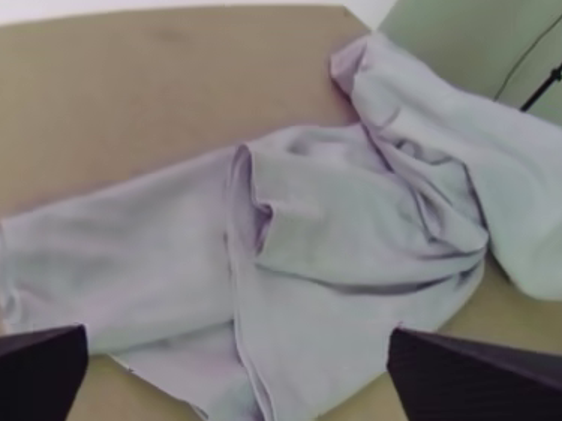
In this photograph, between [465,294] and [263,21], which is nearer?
[465,294]

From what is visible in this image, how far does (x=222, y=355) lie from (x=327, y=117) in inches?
10.15

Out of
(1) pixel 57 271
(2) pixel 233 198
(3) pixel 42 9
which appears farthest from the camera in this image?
(3) pixel 42 9

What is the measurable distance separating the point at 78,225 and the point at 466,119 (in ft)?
1.017

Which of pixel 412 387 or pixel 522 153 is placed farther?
pixel 522 153

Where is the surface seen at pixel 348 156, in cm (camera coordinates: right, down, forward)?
(5.4, -4.3, 41.3)

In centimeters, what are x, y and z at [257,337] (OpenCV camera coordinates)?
(-1.3, 7.0, 28.0)

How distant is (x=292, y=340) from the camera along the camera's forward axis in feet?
0.952

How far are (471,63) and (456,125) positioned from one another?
137.5 cm

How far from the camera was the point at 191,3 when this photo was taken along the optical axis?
1.637ft

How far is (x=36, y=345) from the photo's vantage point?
0.080 metres

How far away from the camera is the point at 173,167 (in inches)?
12.99

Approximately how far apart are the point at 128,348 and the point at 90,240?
0.065 meters

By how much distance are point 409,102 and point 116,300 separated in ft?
0.952

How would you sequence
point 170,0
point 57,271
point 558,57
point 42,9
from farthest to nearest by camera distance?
point 558,57, point 170,0, point 42,9, point 57,271

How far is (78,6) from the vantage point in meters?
0.397

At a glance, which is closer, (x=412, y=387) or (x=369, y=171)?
(x=412, y=387)

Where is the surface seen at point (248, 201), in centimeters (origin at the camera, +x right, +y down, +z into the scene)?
(-2.1, -0.6, 33.7)

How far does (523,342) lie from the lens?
0.404m

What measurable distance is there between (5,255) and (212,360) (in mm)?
121

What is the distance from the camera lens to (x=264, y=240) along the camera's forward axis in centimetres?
31.2

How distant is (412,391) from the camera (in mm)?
97

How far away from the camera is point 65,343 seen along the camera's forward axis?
0.093 meters
